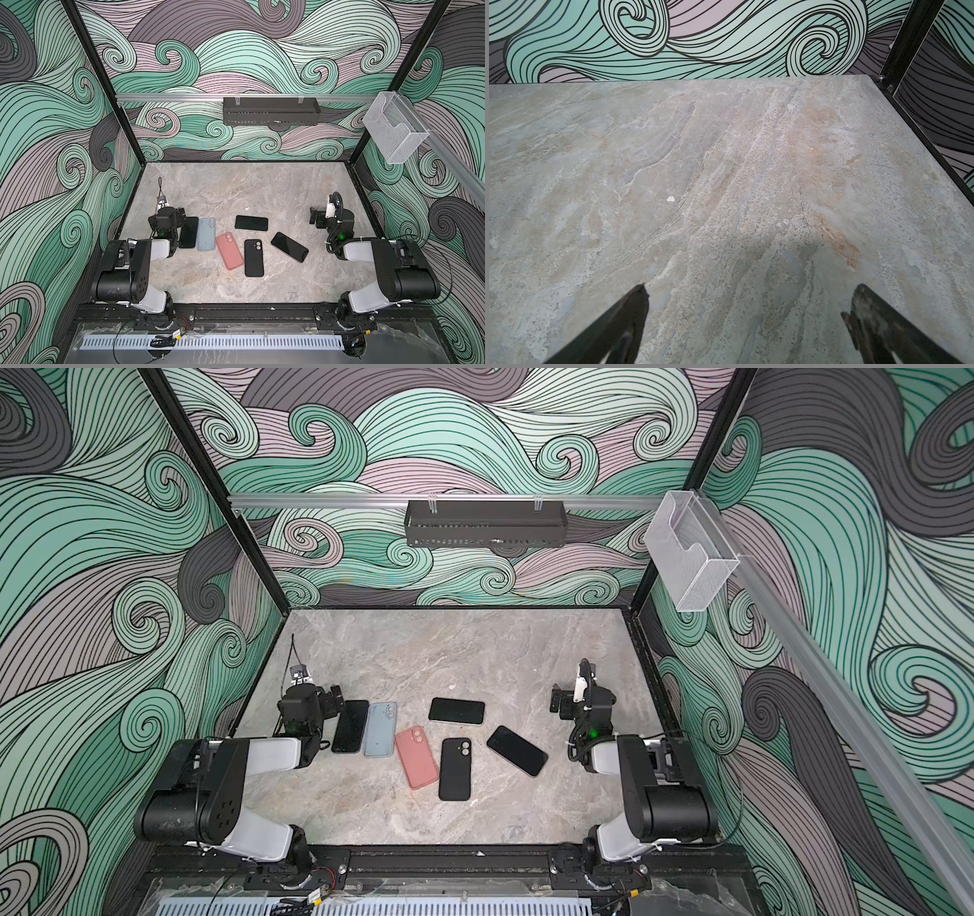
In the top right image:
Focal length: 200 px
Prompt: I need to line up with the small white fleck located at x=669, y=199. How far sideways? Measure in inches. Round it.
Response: 3 in to the left or so.

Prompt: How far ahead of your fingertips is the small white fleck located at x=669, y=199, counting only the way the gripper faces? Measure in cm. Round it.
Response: About 13 cm, forward only.

